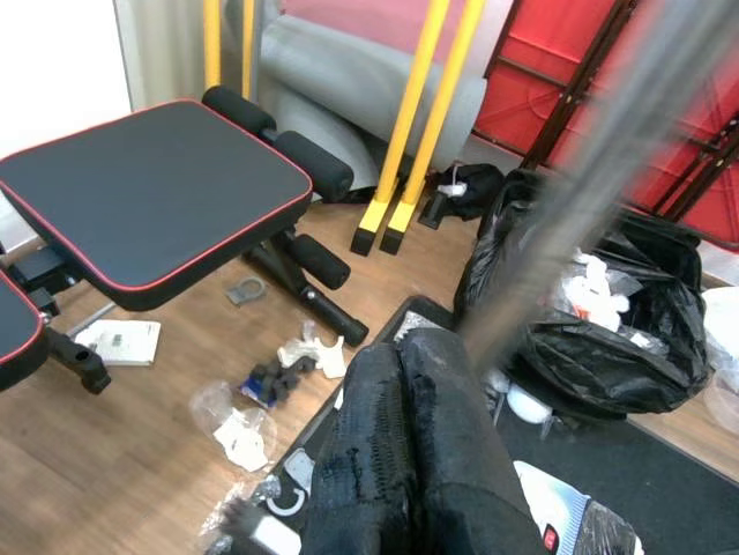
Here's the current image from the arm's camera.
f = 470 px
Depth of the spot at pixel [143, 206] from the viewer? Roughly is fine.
53 cm
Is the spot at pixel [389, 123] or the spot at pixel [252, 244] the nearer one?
the spot at pixel [252, 244]
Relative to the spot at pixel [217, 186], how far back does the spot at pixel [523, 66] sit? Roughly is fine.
61 cm
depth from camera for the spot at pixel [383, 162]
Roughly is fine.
131 cm
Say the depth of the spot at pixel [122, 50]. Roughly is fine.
93 cm
